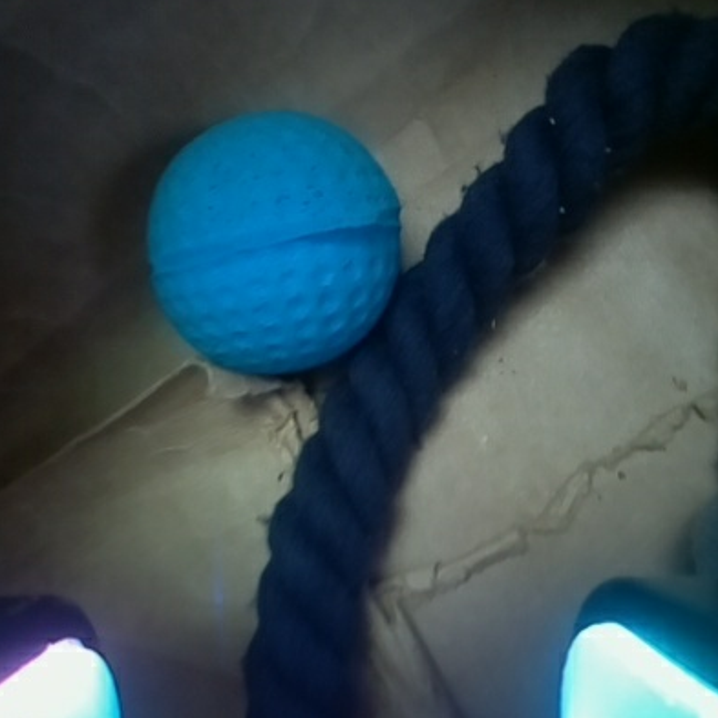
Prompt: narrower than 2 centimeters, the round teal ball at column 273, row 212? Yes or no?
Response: No

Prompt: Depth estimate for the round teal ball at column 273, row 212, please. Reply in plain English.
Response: Looking through the camera, the round teal ball at column 273, row 212 is about 8 centimeters away.

